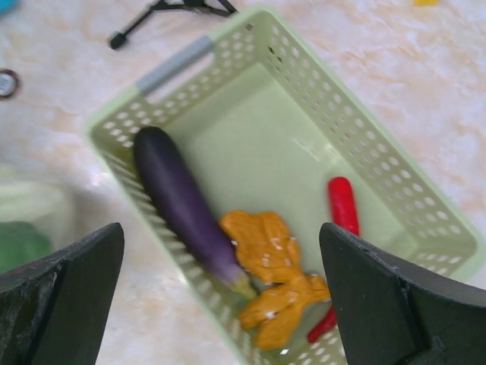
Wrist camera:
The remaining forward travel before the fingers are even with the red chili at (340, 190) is 122 mm.
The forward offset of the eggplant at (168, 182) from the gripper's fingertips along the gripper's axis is 122 mm.
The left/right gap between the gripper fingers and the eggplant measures 54 mm left.
